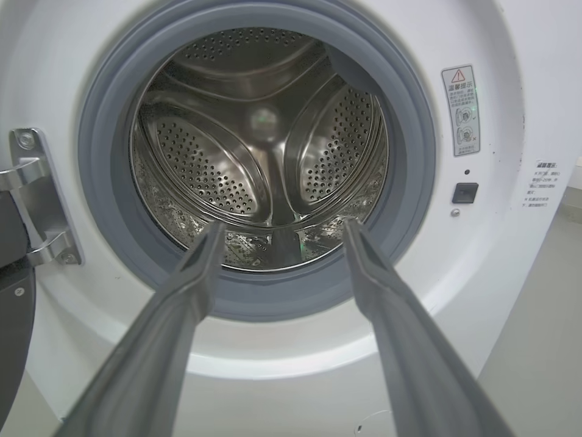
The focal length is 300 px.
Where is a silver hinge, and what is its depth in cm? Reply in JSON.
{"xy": [27, 179], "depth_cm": 25.5}
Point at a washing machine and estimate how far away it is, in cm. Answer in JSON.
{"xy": [274, 116], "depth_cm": 63.9}
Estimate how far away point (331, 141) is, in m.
0.674
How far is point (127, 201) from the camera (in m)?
0.322
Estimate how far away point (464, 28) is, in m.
0.236
